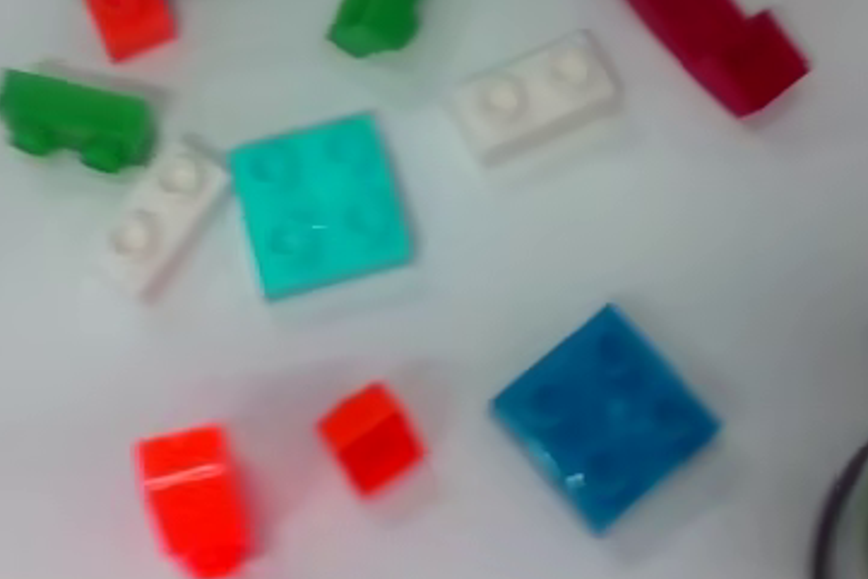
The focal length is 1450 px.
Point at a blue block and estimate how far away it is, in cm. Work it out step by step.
Position in the image: (604, 412)
Endpoints: (551, 351), (660, 483)
Size in the image = √((660 − 551)² + (483 − 351)²) = 171 px
Physical size ≈ 3.1 cm
Depth = focal length × physical size ÷ size in the image = 1450 × 3.1 ÷ 171 = 26.3 cm
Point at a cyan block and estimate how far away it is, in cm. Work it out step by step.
Position in the image: (318, 205)
Endpoints: (243, 226), (399, 185)
Size in the image = √((399 − 243)² + (226 − 185)²) = 161 px
Physical size ≈ 3.3 cm
Depth = focal length × physical size ÷ size in the image = 1450 × 3.3 ÷ 161 = 29.7 cm
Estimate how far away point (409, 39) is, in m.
0.315
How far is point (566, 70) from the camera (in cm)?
30.9
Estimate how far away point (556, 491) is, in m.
0.281
